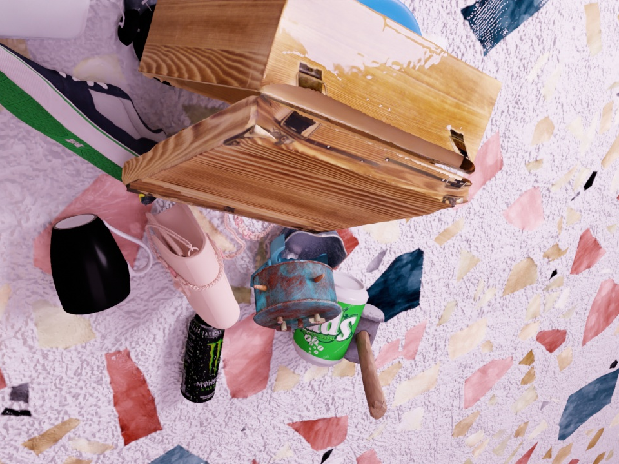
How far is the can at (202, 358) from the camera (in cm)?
87.1
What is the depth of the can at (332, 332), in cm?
94.3
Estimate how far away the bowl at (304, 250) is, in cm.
85.8
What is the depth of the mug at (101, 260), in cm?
69.8
